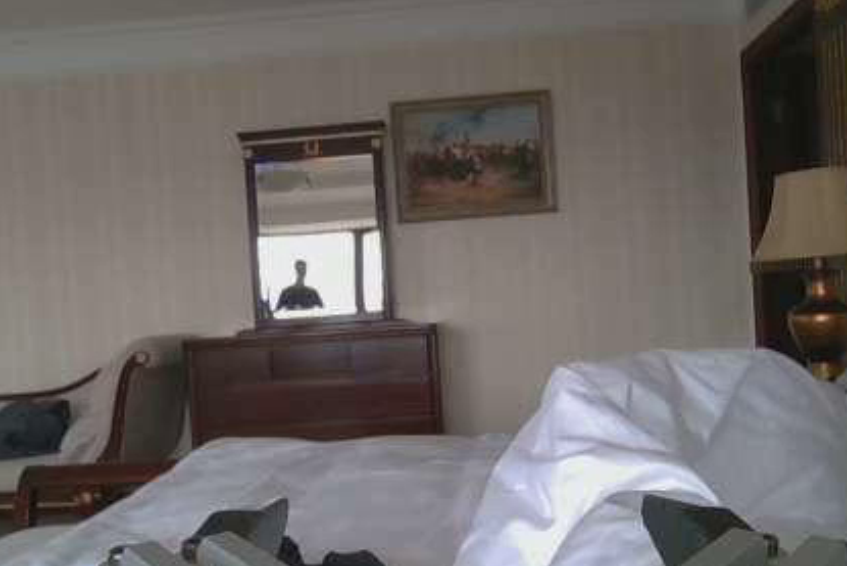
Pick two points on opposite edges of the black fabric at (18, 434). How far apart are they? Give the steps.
Real size ≈ 25.8 cm
Edges: (17, 401), (20, 456)
Size in pixels = √((20 − 17)² + (456 − 401)²) = 55 px
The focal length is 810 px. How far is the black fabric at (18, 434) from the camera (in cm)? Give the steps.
Distance = focal length × real size ÷ size in pixels = 810 × 25.8 ÷ 55 = 380.0 cm
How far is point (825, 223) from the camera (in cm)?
256.5
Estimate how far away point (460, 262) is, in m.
4.031
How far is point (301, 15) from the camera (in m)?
4.028
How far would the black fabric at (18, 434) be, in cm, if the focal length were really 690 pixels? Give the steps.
Distance = focal length × real size ÷ size in pixels = 690 × 25.8 ÷ 55 = 323.7 cm
